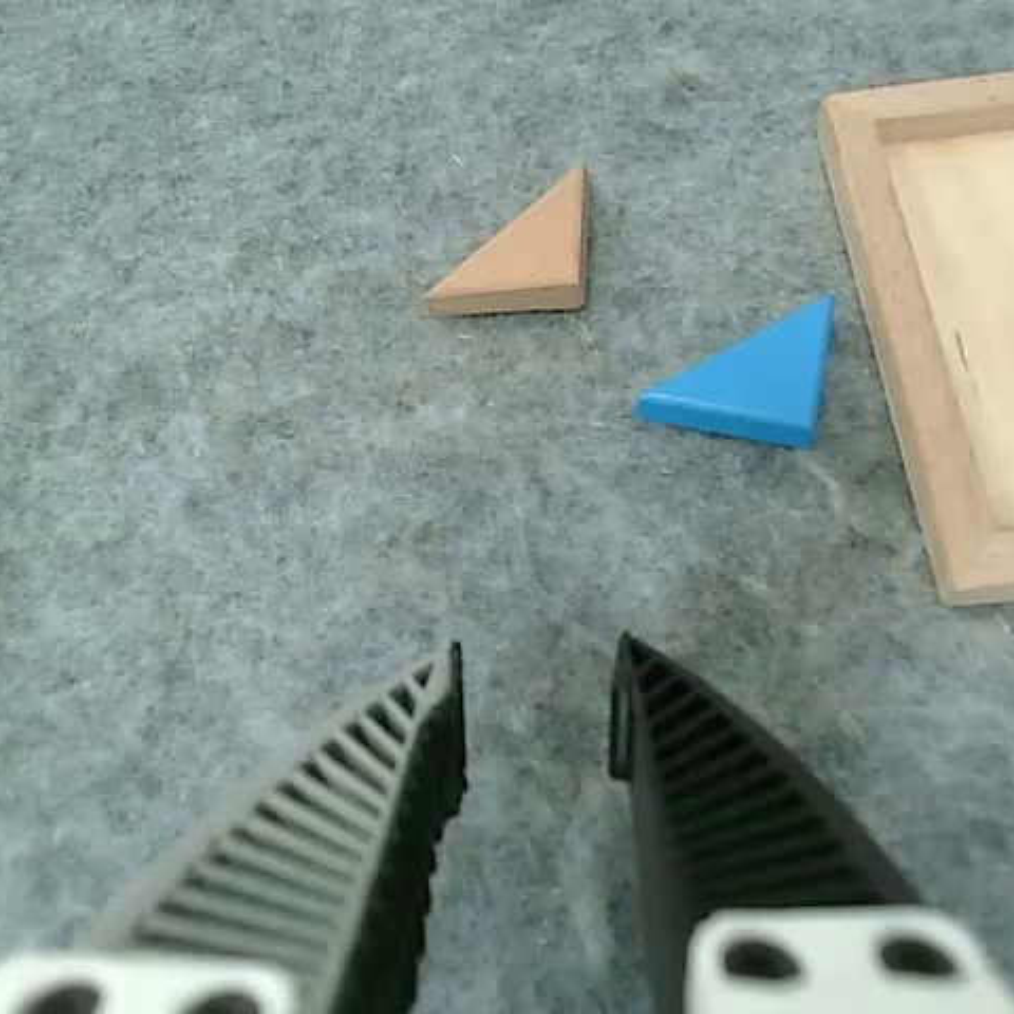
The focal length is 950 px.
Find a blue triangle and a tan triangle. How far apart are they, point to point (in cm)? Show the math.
Blue triangle: pixel (759, 389), depth ~ 18.6 cm
Tan triangle: pixel (533, 265), depth ~ 20.3 cm
Offset in the image plane ~ 5.3 cm
Depth offset = 20.3 - 18.6 = 1.7 cm
Distance = sqrt(offset in the image plane**2 + depth offset**2) = sqrt(5.3**2 + 1.7**2) = 5.6 cm
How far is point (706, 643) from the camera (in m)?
0.174
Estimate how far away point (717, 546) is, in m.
0.182
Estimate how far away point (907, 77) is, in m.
0.232
